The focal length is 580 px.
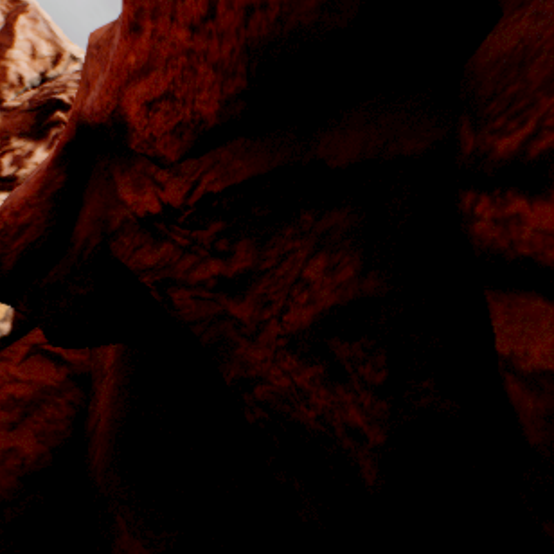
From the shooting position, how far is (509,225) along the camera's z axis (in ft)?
7.80

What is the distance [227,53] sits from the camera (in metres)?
5.09

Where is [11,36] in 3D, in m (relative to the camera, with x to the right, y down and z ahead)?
(-15.27, -13.87, 33.31)

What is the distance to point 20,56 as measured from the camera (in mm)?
32751

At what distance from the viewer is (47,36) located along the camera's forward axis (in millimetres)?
33740

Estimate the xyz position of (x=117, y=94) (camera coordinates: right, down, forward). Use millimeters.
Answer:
(-1932, -2226, 7014)

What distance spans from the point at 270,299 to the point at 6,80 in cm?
3219

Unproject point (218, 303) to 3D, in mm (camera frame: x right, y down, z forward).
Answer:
(-670, 296, 6659)

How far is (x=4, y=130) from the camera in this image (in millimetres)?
23895

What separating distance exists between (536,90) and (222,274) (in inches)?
185

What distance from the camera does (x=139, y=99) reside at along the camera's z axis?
6.70 m

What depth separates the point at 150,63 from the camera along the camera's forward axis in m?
6.28

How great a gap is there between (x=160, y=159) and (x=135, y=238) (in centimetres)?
147

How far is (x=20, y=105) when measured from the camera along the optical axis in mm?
24700

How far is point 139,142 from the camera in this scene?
7.08 meters

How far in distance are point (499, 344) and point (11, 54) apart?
3654cm

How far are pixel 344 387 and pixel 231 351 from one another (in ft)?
7.53
